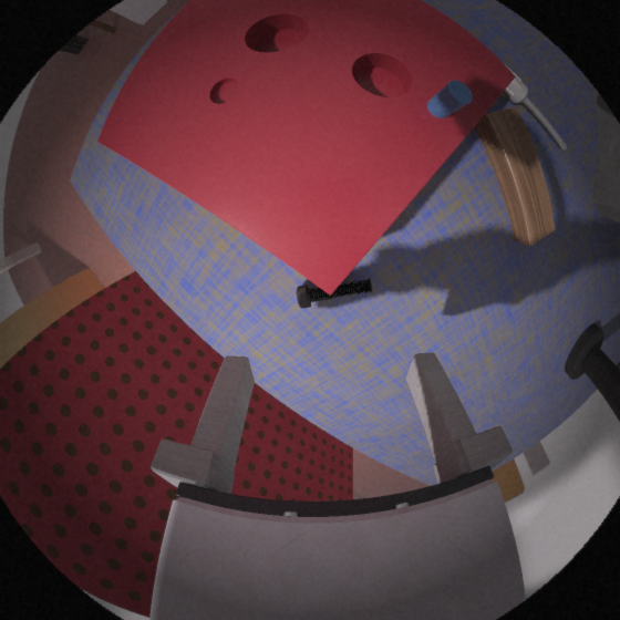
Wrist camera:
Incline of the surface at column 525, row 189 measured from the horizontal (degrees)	1
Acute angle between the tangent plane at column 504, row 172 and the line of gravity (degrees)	0
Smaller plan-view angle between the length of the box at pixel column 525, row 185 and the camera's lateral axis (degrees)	58
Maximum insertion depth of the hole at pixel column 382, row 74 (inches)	0.5
